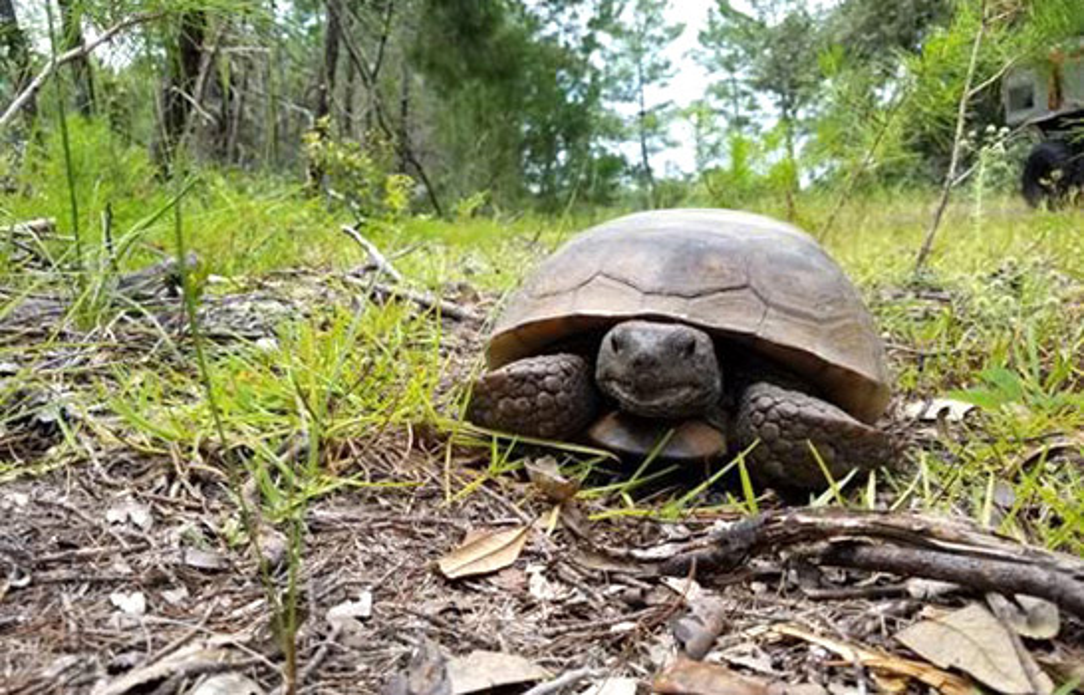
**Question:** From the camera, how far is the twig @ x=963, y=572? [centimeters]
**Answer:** 43.6 cm or so.

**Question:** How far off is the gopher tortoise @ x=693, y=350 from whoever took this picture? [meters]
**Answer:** 0.581 m or so.

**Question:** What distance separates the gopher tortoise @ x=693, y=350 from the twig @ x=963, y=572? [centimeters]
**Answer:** Just about 18.2 cm.

